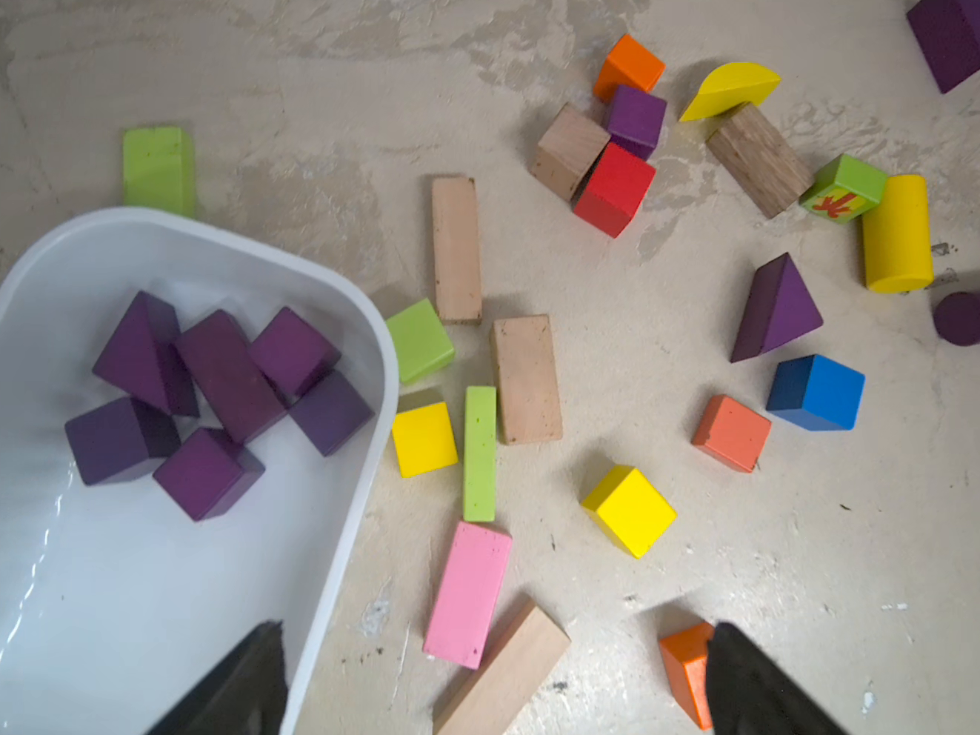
So that the arms' paths don't cross, which object should the right-hand arm in the image handle, the green block at (159, 158) or the yellow cylinder at (895, 222)?
The yellow cylinder
If the arm swaps the places of the orange block at (732, 433) and the purple block at (139, 364), which way does the purple block at (139, 364) travel in the image, left or right?
Right
If the purple block at (139, 364) slides right in the image, does the sideways gap between it and the orange block at (732, 433) get smaller?
Yes
If a pointer moved straight across the picture from right to left, would it pass the yellow cylinder at (895, 222) before the green block at (159, 158)?
Yes
